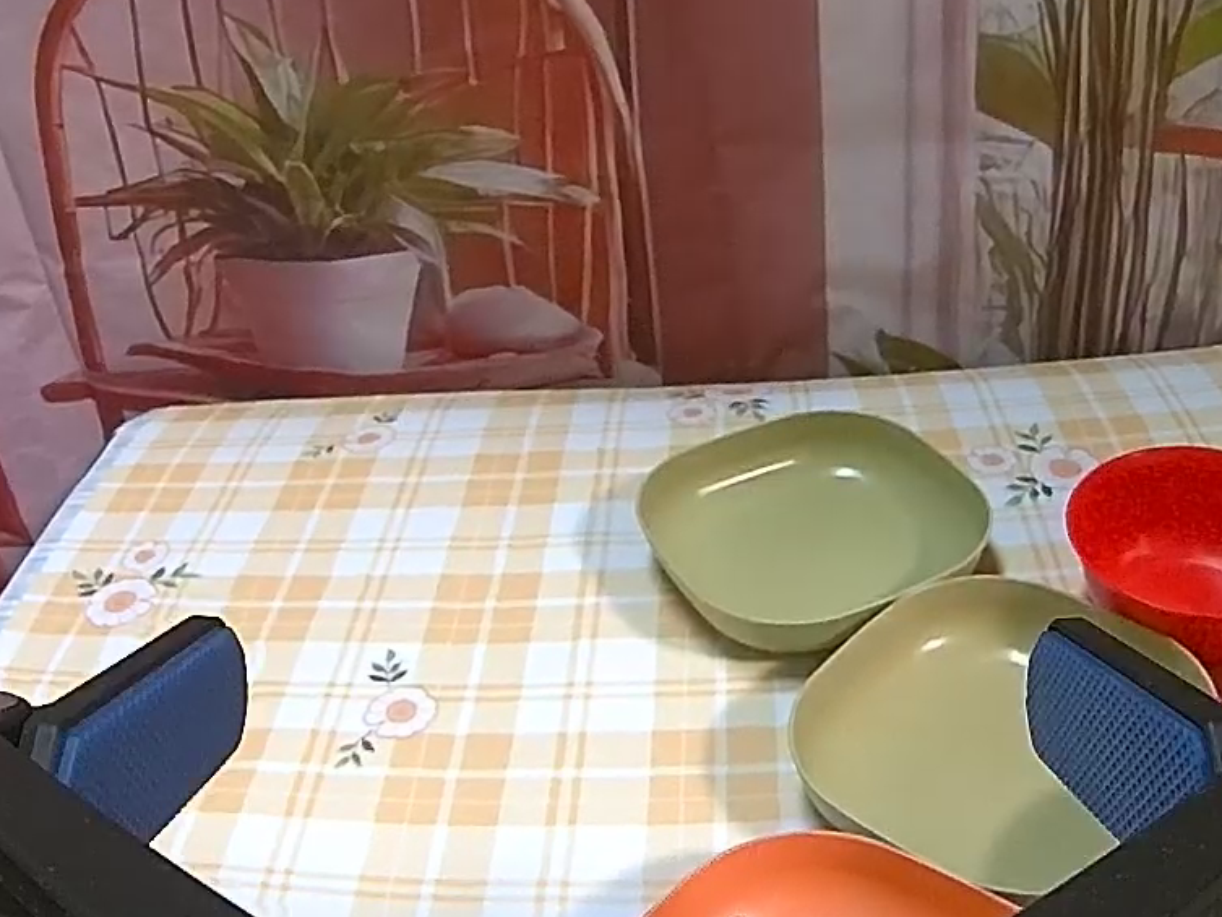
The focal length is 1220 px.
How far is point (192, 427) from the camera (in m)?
0.74
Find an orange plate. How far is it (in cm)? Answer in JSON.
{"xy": [813, 896], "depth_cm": 38.5}
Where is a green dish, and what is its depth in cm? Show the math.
Pixel: (804, 523)
Opposite edges: (682, 590), (933, 450)
Size in pixels = √((933 − 682)² + (590 − 450)²) = 287 px
Physical size ≈ 14.4 cm
Distance = focal length × physical size / size in pixels = 1220 × 14.4 / 287 = 61.2 cm
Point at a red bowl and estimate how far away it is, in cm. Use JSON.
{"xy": [1201, 546], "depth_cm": 51.6}
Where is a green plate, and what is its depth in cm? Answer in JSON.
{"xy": [912, 750], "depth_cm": 45.2}
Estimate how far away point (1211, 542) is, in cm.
51.3
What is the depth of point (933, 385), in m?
0.70
